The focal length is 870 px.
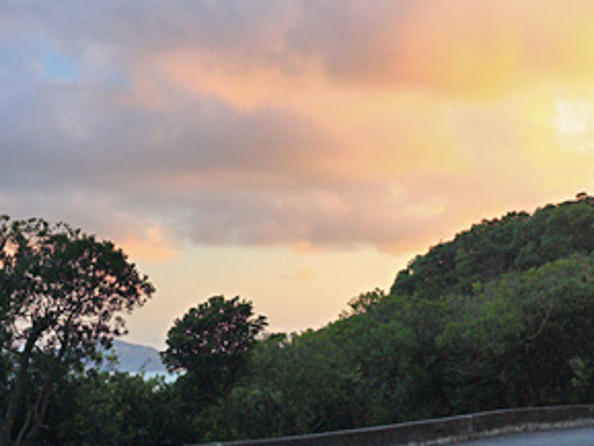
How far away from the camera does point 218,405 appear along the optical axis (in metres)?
31.6

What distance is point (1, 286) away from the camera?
1128 inches

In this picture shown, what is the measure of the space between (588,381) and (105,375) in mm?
21132

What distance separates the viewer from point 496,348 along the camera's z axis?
3621 cm

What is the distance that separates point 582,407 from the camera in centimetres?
2654

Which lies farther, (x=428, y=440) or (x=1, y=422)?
(x=1, y=422)

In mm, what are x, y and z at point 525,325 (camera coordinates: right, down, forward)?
(9779, 4393, 37631)

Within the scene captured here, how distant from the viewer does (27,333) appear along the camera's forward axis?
28.9m

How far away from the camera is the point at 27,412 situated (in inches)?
1120

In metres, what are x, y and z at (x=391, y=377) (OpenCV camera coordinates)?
(3.93, 6.38, 36.58)

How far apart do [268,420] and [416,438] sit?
13546mm

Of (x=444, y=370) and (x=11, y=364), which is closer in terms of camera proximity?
(x=11, y=364)

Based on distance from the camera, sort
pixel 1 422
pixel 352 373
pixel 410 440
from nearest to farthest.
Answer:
pixel 410 440 → pixel 1 422 → pixel 352 373

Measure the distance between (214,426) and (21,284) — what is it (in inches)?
324

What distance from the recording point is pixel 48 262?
2968cm

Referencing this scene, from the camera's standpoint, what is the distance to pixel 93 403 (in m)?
29.7

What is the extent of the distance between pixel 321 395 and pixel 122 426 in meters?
7.15

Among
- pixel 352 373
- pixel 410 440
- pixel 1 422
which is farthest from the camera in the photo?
pixel 352 373

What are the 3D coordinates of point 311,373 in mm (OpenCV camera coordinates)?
(525, 5428, 31983)

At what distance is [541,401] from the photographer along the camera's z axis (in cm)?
3762

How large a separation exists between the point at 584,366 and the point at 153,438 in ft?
62.8

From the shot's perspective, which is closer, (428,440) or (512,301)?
(428,440)

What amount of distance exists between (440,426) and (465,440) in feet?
3.66
